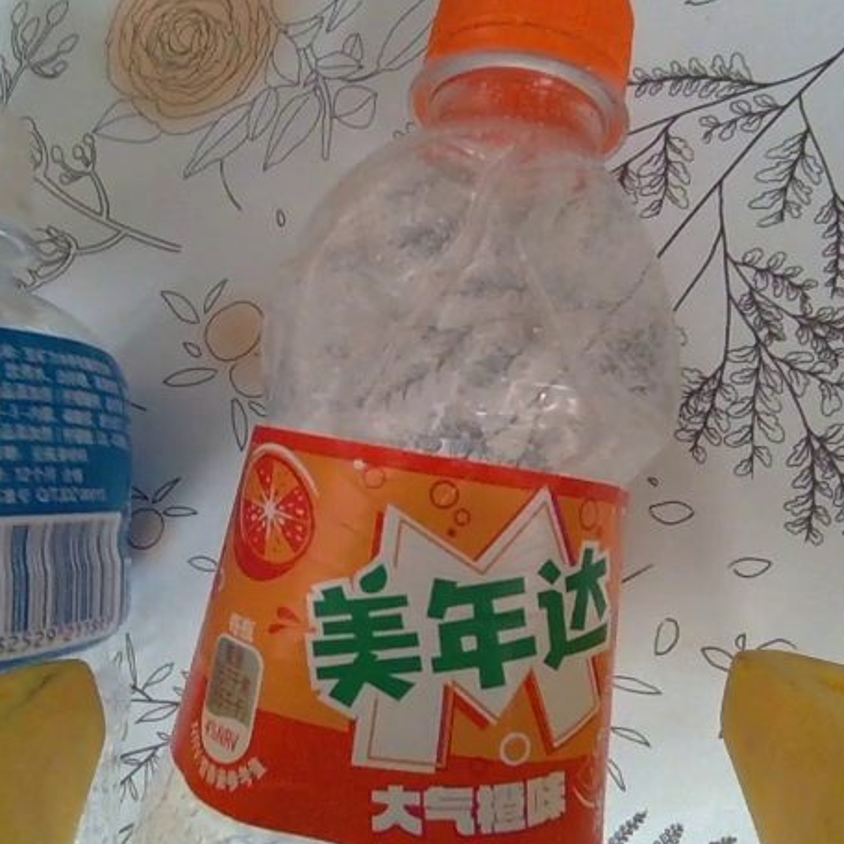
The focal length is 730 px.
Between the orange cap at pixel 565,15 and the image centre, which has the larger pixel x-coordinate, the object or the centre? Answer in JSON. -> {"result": "the object"}
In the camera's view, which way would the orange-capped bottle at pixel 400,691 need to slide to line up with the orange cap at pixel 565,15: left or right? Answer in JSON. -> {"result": "right"}
